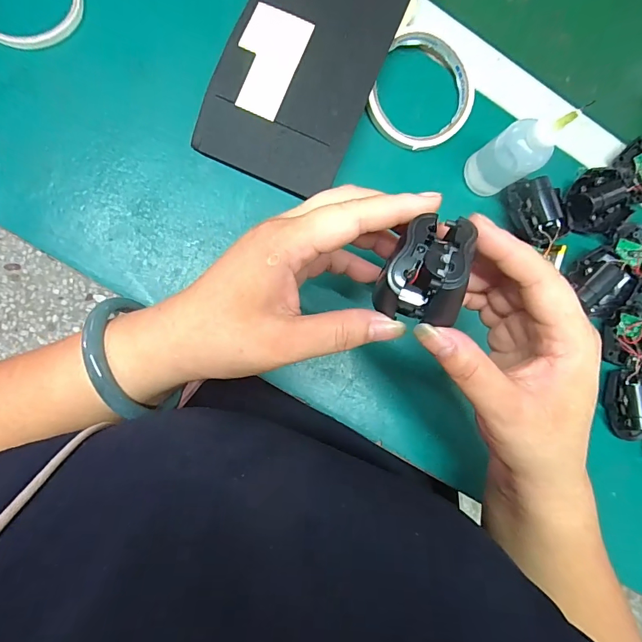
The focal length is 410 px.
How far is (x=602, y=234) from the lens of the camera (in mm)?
358

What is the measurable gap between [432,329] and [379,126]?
206mm

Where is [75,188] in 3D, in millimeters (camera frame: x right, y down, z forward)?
(-181, -98, 302)

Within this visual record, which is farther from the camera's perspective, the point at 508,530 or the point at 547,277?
the point at 508,530

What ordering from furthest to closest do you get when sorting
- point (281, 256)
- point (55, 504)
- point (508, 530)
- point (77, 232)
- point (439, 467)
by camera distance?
point (439, 467) → point (77, 232) → point (508, 530) → point (281, 256) → point (55, 504)

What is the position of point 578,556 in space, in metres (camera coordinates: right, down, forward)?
(0.146, 0.134, 0.234)

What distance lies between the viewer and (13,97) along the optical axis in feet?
0.976

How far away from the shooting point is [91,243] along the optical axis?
0.303m

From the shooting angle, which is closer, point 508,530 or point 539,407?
point 539,407

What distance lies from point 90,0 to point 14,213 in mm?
167

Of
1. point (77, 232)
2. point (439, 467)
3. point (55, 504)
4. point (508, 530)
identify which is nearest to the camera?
point (55, 504)

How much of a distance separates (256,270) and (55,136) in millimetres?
232

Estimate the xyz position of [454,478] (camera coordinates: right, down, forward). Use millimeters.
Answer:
(110, 130, 338)

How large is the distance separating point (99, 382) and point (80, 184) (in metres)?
0.178

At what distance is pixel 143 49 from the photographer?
0.314 m

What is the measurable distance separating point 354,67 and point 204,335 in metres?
0.237

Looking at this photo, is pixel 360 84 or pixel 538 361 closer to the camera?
pixel 538 361

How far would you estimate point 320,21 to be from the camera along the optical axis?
0.990ft

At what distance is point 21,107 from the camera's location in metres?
0.299

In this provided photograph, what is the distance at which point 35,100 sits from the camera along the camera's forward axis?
30.1cm

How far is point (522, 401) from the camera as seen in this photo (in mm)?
198

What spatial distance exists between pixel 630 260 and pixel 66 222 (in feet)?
1.508

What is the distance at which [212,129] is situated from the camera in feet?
0.996
